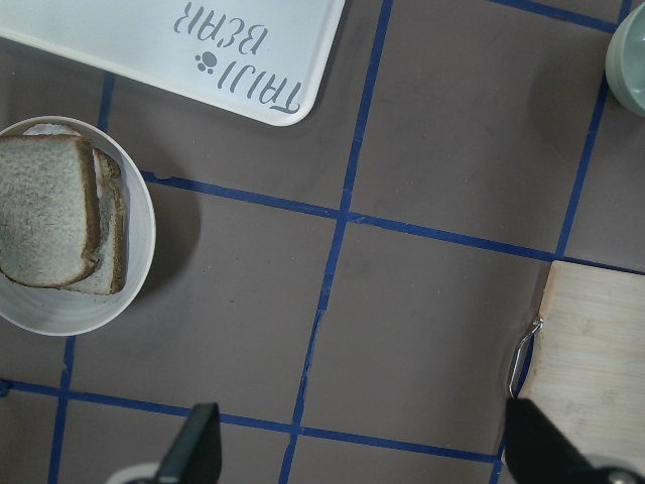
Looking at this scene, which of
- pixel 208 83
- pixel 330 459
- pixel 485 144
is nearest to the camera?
pixel 208 83

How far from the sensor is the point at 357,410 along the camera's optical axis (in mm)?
514

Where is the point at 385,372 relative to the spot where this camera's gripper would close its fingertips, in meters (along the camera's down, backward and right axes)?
(0.086, -0.350, 0.052)

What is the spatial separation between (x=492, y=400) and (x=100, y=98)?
519mm

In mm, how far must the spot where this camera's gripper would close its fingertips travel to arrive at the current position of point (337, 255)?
329

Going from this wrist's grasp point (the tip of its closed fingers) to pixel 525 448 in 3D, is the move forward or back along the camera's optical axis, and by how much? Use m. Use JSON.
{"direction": "back", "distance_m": 0.028}

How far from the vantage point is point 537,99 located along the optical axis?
0.477 m

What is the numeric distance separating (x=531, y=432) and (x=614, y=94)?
0.449m

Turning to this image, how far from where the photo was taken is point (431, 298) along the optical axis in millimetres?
501

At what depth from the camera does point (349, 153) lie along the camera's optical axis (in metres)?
0.471

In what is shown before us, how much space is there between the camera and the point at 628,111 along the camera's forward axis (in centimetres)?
48.6

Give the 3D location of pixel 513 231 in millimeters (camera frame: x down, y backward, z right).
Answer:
(-8, -496, 197)

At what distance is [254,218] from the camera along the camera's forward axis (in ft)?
1.553

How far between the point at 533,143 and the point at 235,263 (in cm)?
33.3

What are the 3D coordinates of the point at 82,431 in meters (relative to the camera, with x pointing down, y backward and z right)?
(0.205, -0.494, -0.262)

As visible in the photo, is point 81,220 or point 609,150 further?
point 609,150

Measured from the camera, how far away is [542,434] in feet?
0.400

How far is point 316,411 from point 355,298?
133mm

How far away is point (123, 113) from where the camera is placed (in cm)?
44.9

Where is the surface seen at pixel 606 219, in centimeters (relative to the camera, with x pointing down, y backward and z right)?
(-2.1, -50.2, 30.0)

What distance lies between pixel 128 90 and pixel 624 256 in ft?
1.789

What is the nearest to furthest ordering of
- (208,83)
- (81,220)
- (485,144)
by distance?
(81,220) → (208,83) → (485,144)

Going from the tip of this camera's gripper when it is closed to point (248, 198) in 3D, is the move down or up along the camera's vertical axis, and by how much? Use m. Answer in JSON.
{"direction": "up", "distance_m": 0.101}

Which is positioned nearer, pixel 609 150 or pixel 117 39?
pixel 117 39

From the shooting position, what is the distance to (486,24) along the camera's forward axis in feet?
1.515

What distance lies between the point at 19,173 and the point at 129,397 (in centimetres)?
24.8

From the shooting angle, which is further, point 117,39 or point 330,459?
point 330,459
